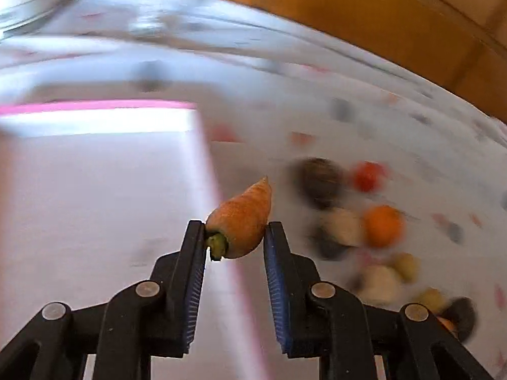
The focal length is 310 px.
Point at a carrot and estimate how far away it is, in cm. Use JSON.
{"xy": [236, 224], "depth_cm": 11.4}
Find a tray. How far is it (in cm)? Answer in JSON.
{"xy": [63, 203], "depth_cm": 19.2}
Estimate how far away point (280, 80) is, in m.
0.334
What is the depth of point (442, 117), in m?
0.379
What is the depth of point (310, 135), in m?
0.316
